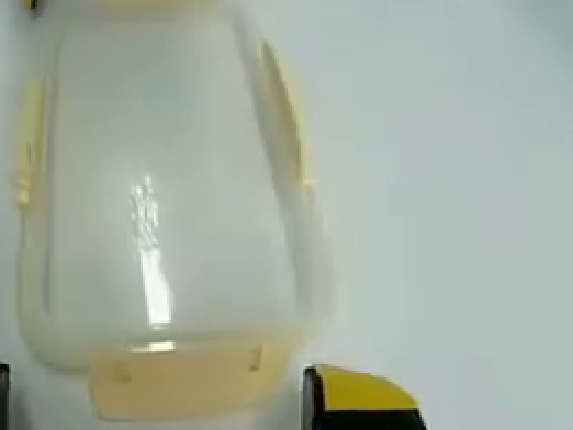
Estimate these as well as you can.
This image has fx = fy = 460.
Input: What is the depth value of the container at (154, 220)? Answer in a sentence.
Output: It's 0.173 m away.
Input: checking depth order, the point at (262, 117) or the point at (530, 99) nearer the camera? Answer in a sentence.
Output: It looks like the point at (262, 117) is nearer.
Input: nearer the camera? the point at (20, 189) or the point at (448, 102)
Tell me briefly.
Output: Should be the point at (20, 189).
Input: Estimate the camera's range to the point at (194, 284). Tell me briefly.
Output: Approximately 0.167 m.
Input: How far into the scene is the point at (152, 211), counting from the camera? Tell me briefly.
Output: Somewhere near 0.174 m.
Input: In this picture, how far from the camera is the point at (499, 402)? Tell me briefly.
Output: Around 0.179 m.
